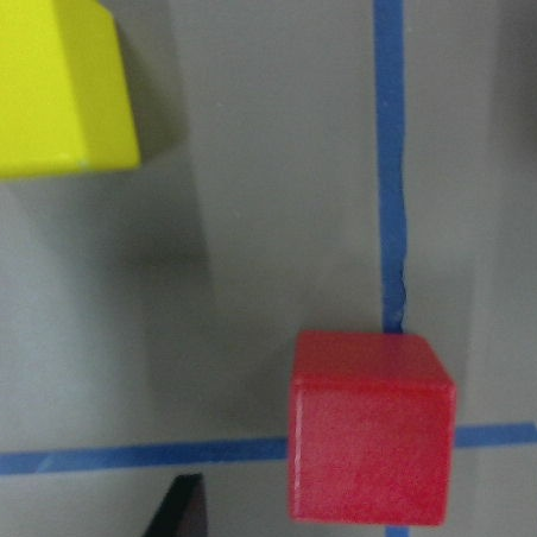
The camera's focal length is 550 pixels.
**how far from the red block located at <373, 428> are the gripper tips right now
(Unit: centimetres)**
1.6 cm

